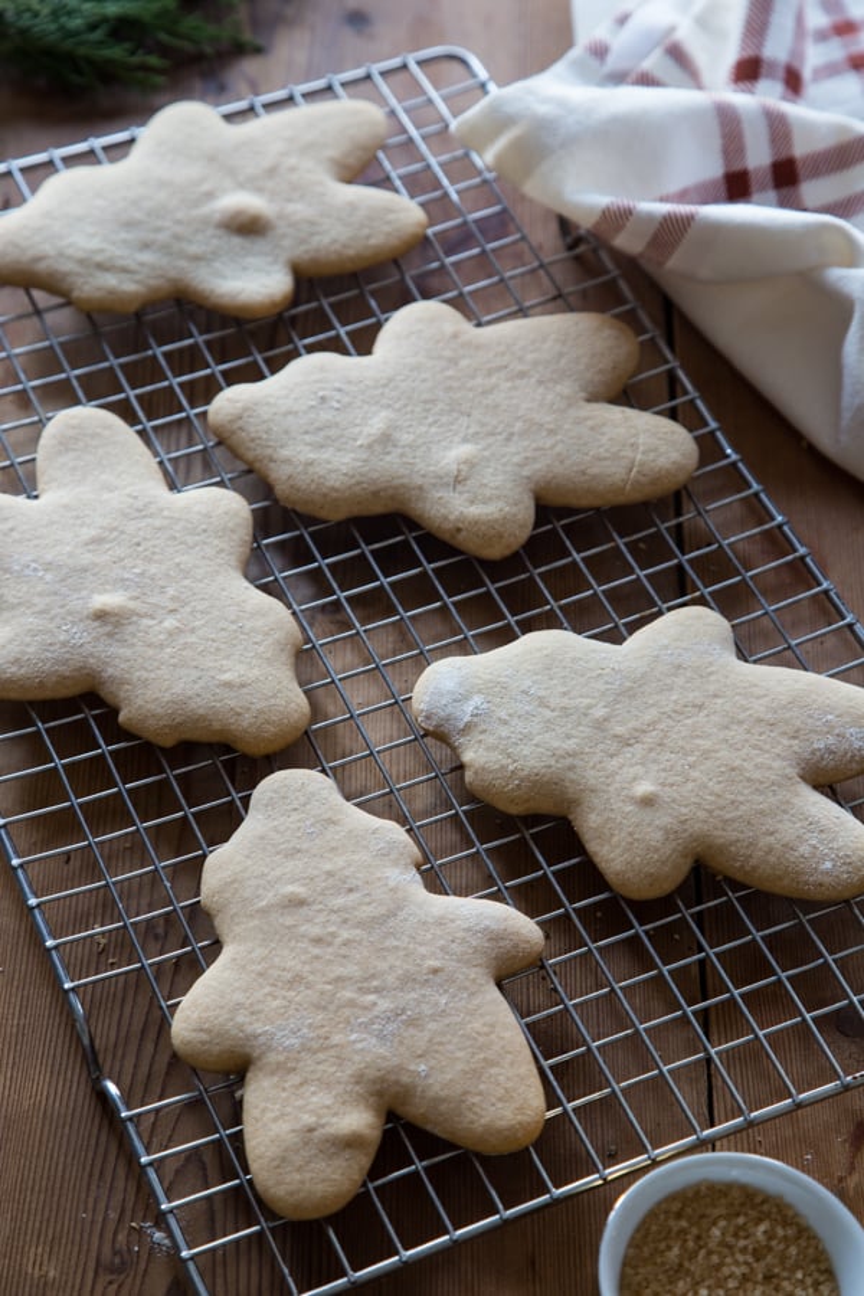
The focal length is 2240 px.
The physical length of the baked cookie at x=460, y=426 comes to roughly 13.2 cm.
